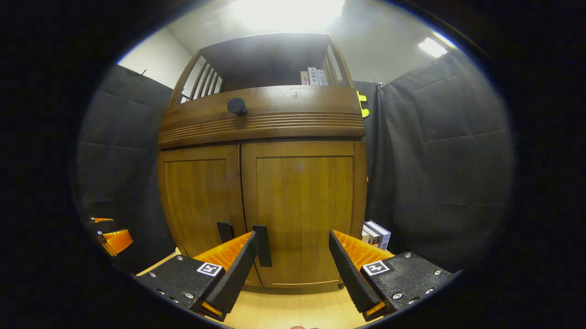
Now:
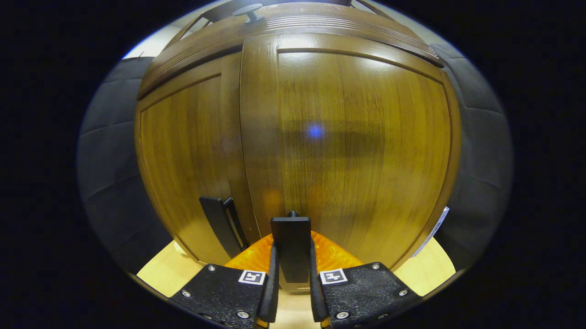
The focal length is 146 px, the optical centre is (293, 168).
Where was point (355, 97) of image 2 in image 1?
[291, 180]
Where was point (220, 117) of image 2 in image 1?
[231, 183]
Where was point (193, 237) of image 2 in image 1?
[196, 248]
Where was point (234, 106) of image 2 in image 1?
[238, 180]
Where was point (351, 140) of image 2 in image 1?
[288, 198]
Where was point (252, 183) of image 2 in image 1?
[245, 215]
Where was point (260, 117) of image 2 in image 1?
[250, 187]
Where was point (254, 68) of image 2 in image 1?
[248, 162]
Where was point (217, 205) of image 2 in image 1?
[227, 225]
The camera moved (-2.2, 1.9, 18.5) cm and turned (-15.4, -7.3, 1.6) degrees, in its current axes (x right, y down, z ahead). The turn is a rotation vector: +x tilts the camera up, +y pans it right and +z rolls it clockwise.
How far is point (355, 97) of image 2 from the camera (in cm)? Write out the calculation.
Same point in image 1: (291, 180)
Lens distortion: too large to triangulate
Estimated depth ≈ 10.8 cm
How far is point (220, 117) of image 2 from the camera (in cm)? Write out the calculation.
Same point in image 1: (231, 183)
Lens distortion: too large to triangulate
Estimated depth ≈ 12.9 cm
